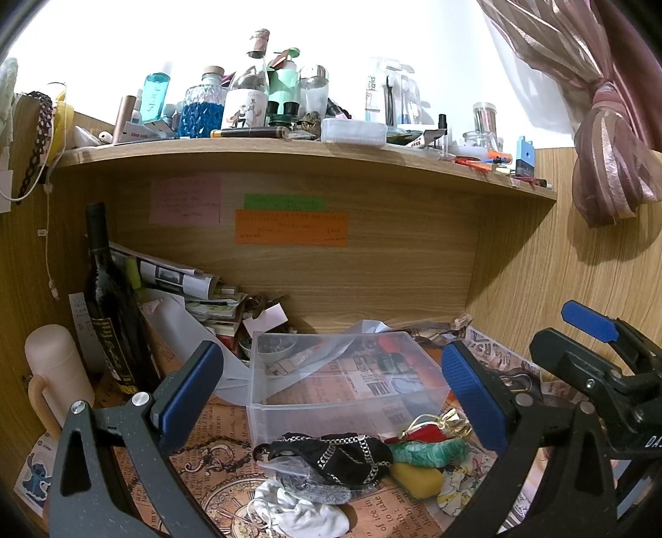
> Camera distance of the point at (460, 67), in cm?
44.3 centimetres
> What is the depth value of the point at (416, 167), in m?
0.258 metres
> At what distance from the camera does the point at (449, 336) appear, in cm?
57.8 centimetres
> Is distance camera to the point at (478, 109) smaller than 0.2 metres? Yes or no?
no
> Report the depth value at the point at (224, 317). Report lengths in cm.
36.9 centimetres
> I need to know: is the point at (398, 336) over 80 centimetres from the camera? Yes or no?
no
